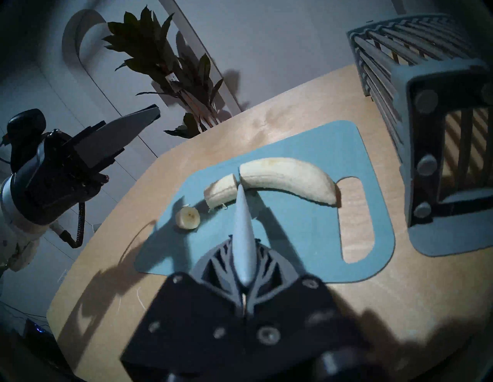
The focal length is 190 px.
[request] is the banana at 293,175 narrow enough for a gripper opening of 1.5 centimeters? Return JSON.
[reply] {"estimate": false}
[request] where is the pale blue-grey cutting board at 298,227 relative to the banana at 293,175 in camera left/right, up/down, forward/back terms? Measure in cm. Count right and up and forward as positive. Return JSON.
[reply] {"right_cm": 0.1, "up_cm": -4.1, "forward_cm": -1.2}
